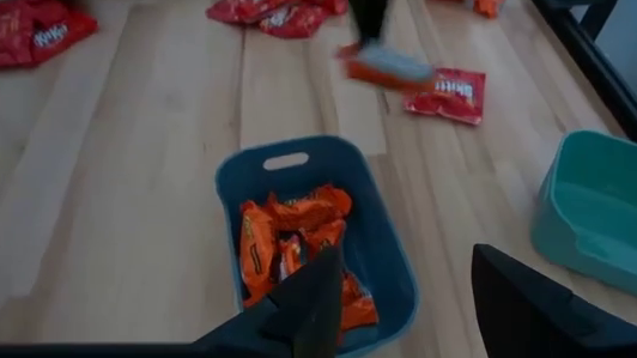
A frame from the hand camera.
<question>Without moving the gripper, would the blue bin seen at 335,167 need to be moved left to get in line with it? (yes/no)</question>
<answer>no</answer>
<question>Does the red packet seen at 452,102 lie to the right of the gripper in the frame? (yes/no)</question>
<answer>yes</answer>
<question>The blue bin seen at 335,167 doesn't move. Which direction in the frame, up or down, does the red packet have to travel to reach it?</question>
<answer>down</answer>
